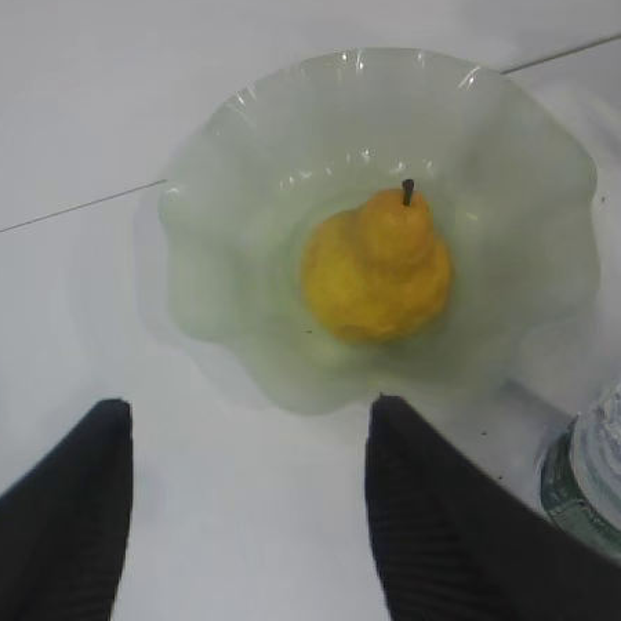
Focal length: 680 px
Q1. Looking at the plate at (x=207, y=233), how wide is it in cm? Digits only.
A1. 21.2

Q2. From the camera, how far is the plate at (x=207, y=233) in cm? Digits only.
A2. 38.0

